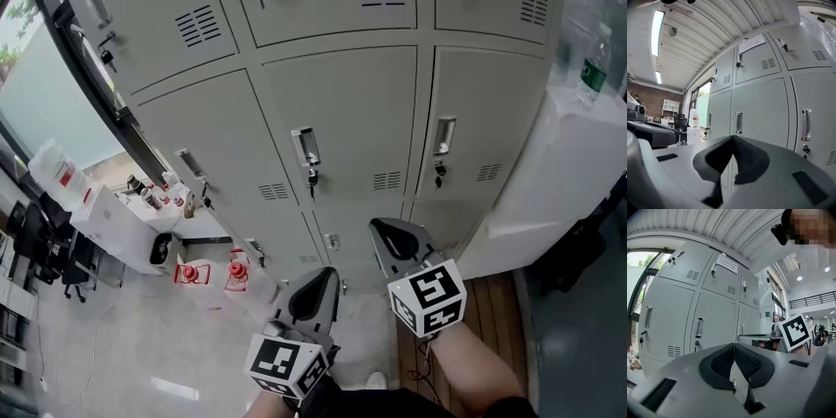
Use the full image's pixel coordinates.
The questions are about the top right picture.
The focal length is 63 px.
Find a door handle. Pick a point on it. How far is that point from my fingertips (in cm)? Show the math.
Where the fingertips would meet: pixel (730, 133), depth ~ 10.7 cm
Door handle: pixel (738, 123), depth ~ 32.2 cm
Forward = object depth - fingertip depth = 32.2 - 10.7 = 21.5 cm
Right of the fingertips ~ 2.8 cm
Down from the fingertips ~ 4.9 cm
Total distance = sqrt(forward**2 + right**2 + down**2) = sqrt(21.5**2 + 2.8**2 + 4.9**2) = 22.2 cm
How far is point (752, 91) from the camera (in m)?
0.31
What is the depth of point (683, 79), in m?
2.52
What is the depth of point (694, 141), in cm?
124.3
